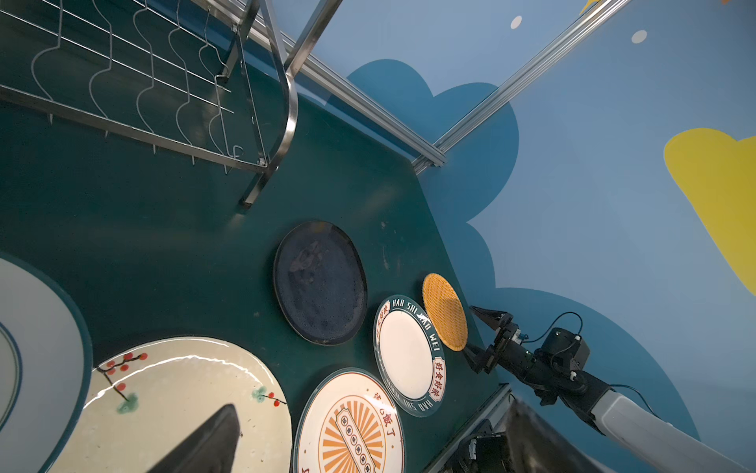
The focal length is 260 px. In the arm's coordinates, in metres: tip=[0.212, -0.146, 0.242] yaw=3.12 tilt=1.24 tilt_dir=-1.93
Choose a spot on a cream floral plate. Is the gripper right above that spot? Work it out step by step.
Cream floral plate: at (158, 390)
Where the gripper would land: (184, 450)
Error right in the image ≈ -0.036 m
Error up in the image ≈ 0.038 m
Image right, in the arm's axes = (cos(yaw), sin(yaw)) = (cos(3.12), sin(3.12)) = (-1.000, 0.022)
Image up, in the arm's axes = (-sin(yaw), cos(yaw)) = (-0.022, -1.000)
Move = error right × image right + error up × image up = -0.036 × (-1.000, 0.022) + 0.038 × (-0.022, -1.000) = (0.035, -0.039) m
Target = tip + move = (0.212, -0.146) + (0.035, -0.039) = (0.247, -0.185) m
Distance to move = √(0.035² + (-0.039)²) = 0.052 m
Lined up (within 0.02 m)? 0.052 ≥ 0.02, so no
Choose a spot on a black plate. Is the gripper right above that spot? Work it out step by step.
Black plate: at (319, 274)
Where the gripper would land: (184, 450)
Error right in the image ≈ 0.101 m
Error up in the image ≈ 0.205 m
Image right, in the arm's axes = (cos(yaw), sin(yaw)) = (cos(3.12), sin(3.12)) = (-1.000, 0.022)
Image up, in the arm's axes = (-sin(yaw), cos(yaw)) = (-0.022, -1.000)
Move = error right × image right + error up × image up = 0.101 × (-1.000, 0.022) + 0.205 × (-0.022, -1.000) = (-0.106, -0.203) m
Target = tip + move = (0.212, -0.146) + (-0.106, -0.203) = (0.106, -0.349) m
Distance to move = √((-0.106)² + (-0.203)²) = 0.229 m
Lined up (within 0.02 m)? 0.229 ≥ 0.02, so no
